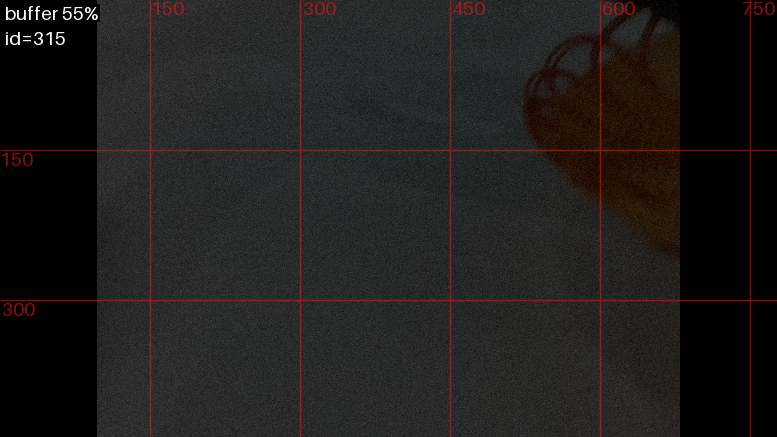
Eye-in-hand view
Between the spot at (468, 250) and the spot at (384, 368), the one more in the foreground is the spot at (384, 368).
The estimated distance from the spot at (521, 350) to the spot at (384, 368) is 5.2 cm.
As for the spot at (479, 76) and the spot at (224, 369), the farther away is the spot at (479, 76).
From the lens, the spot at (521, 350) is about 36.0 cm away.
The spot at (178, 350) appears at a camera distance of 37.4 cm.
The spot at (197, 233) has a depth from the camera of 43.9 cm.
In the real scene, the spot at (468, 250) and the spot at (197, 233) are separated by 12.8 cm, point to point.
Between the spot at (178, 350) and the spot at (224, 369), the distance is 2.3 cm.
